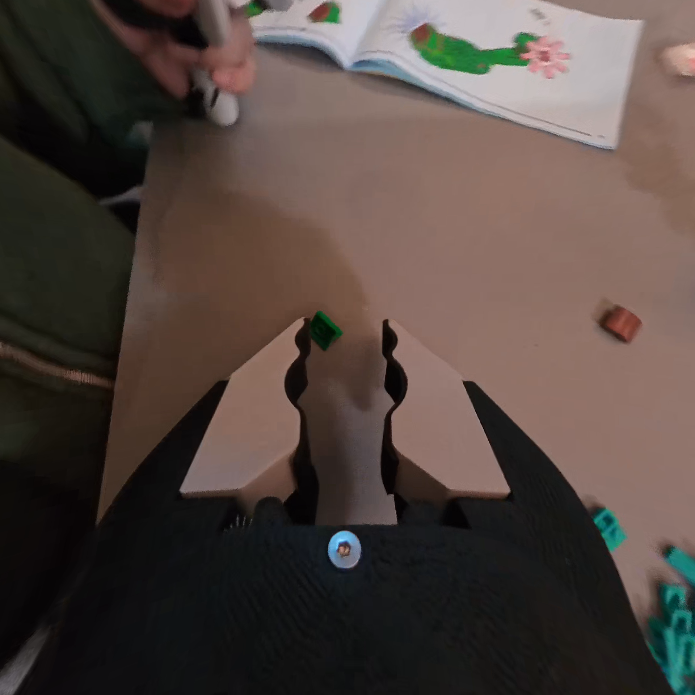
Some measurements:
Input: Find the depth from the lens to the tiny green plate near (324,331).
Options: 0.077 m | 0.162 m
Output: 0.162 m
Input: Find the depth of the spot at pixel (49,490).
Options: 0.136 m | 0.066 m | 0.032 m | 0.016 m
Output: 0.136 m
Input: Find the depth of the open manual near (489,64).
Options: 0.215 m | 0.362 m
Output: 0.215 m
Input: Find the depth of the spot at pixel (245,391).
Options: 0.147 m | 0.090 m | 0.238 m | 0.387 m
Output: 0.090 m
